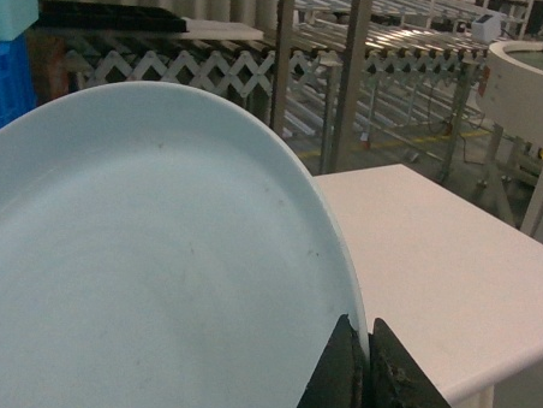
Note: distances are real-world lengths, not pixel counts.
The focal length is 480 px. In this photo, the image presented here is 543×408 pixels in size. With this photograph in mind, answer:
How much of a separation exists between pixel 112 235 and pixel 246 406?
2.78 inches

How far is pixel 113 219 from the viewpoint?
15.7 cm

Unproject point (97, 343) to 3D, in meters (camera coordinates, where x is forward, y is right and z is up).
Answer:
(0.143, -0.050, -0.041)

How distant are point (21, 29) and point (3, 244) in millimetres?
644

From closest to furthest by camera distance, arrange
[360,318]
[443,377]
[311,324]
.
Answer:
[360,318] → [311,324] → [443,377]

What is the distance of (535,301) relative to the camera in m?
0.57

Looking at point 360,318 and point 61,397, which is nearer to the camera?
point 360,318

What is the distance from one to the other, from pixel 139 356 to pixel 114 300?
2.0cm

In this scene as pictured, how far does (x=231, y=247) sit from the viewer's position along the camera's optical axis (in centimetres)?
13.4

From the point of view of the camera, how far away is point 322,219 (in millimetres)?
111

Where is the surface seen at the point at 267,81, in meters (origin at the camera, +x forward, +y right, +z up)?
(1.864, -0.014, 0.466)

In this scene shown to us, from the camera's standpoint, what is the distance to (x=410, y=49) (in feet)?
7.19

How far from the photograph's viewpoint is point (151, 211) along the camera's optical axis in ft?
0.50

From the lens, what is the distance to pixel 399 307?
0.55m

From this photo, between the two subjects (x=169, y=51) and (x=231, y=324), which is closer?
(x=231, y=324)

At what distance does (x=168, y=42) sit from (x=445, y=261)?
1.38 m

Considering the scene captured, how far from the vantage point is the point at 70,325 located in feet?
0.49

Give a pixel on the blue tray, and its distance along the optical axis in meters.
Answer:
[127, 299], 0.145 meters
